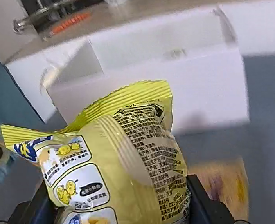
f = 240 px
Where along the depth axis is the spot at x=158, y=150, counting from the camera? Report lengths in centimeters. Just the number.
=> 10.2
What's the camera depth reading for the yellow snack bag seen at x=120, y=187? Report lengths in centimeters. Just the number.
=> 8.6
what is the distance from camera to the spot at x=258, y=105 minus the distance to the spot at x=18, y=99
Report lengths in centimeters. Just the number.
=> -41.8
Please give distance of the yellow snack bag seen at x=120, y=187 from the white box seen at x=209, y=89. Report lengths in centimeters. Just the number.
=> 24.6
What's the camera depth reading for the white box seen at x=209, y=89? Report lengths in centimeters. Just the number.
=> 30.3
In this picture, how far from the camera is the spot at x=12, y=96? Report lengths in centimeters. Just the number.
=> 74.1
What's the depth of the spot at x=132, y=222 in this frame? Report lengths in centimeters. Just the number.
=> 8.3
